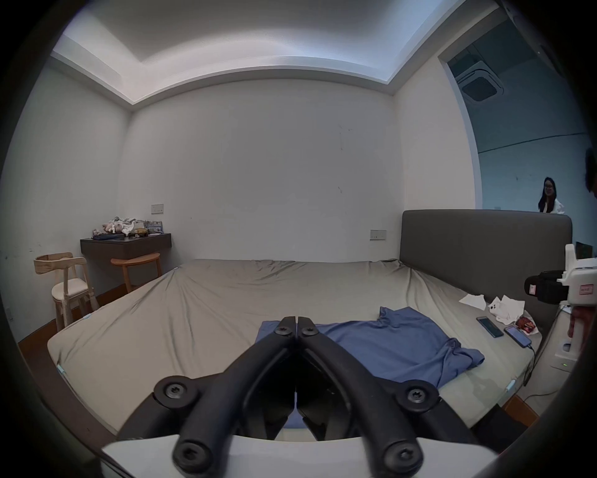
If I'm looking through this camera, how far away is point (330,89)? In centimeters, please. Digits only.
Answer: 135.9
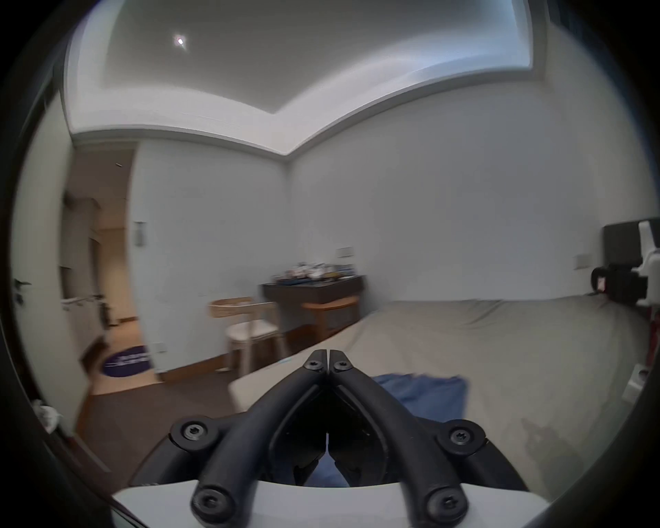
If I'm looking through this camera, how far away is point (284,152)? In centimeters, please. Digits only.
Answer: 228.5
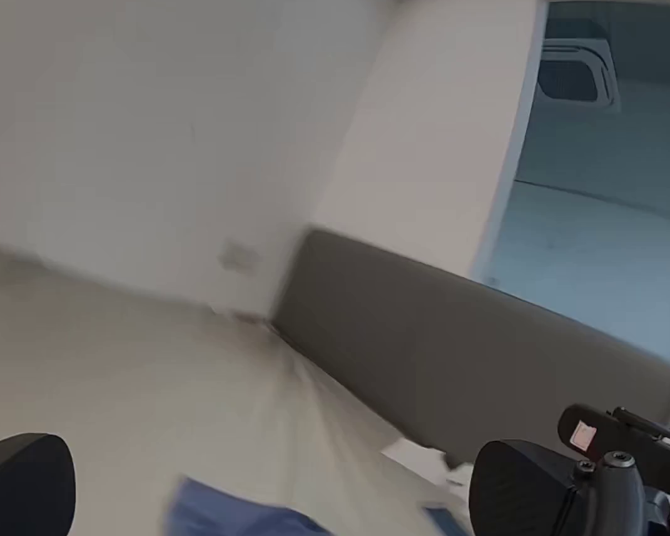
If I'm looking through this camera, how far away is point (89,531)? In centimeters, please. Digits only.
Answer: 29.2
